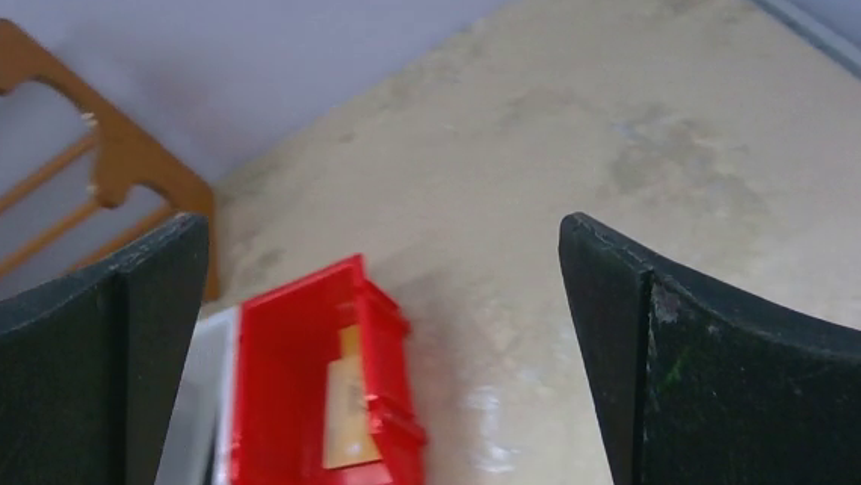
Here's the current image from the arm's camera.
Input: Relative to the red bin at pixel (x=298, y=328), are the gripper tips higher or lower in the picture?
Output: higher
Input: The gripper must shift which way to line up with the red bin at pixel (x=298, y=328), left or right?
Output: left
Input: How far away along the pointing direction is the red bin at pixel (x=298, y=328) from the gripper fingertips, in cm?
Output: 12 centimeters
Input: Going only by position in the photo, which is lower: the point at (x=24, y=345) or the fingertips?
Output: the point at (x=24, y=345)
